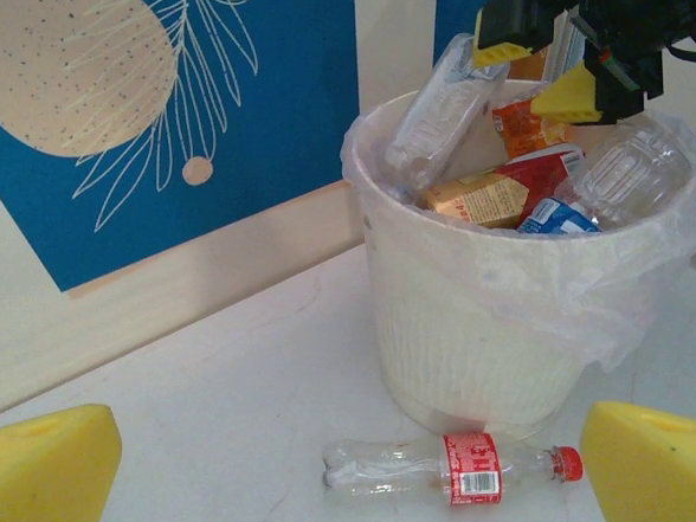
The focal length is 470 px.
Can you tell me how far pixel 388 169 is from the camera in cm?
41.3

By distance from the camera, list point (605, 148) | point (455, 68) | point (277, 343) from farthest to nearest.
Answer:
point (277, 343) → point (455, 68) → point (605, 148)

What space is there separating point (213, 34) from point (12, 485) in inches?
19.13

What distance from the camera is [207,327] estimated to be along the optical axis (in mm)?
642

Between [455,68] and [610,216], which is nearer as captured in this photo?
[610,216]

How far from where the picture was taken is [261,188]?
23.66 inches

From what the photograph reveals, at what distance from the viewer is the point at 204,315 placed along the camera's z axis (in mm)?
665

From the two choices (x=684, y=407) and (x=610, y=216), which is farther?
(x=684, y=407)

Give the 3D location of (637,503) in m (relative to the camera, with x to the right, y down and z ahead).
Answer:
(0.049, 0.041, 0.080)

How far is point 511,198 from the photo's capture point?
36.8cm

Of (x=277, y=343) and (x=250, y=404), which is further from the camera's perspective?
(x=277, y=343)

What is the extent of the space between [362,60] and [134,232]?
0.35m

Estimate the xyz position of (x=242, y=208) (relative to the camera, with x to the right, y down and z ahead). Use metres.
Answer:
(-0.138, -0.068, 0.602)

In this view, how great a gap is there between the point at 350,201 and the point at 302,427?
1.098 feet

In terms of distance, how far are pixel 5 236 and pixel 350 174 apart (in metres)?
0.36

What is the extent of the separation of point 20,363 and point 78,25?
392 mm

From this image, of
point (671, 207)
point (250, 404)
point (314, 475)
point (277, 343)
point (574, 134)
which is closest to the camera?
point (671, 207)

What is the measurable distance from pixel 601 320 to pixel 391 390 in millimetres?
285

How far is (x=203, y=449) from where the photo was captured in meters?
0.51

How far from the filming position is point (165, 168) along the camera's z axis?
0.52m

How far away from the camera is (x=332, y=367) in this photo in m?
0.58

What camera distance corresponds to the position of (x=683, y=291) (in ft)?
2.10

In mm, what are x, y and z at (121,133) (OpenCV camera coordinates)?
(-232, -131, 468)
